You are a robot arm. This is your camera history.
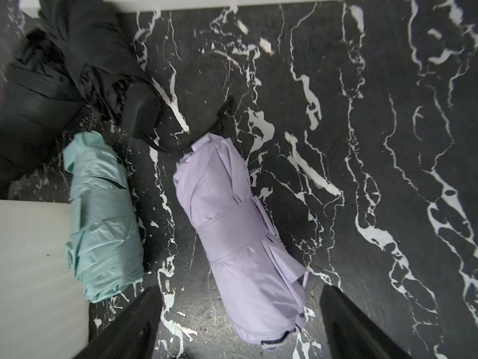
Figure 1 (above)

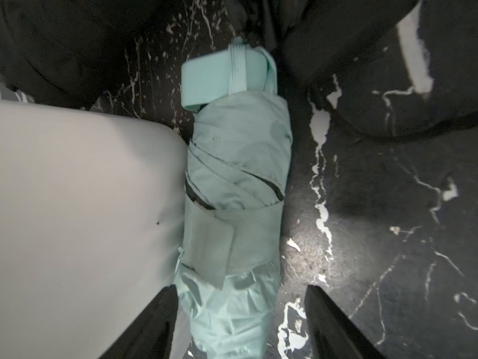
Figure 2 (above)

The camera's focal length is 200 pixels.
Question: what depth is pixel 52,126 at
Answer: Maybe 0.082 m.

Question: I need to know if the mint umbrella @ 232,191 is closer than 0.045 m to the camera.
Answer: no

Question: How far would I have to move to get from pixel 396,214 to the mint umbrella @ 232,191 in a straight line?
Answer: Estimated: 0.094 m.

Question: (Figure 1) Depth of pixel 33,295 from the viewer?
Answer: Looks like 0.177 m.

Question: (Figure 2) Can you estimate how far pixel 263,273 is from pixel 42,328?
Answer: About 0.089 m.

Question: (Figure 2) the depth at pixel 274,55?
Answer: 0.109 m from the camera.

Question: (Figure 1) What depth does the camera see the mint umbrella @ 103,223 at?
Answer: I'd say 0.193 m.

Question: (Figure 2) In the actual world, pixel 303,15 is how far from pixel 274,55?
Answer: About 0.027 m apart.

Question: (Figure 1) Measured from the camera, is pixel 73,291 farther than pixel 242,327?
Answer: yes

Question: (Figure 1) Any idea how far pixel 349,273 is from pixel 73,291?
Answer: Around 0.280 m.

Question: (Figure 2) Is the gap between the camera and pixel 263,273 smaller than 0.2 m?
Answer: yes

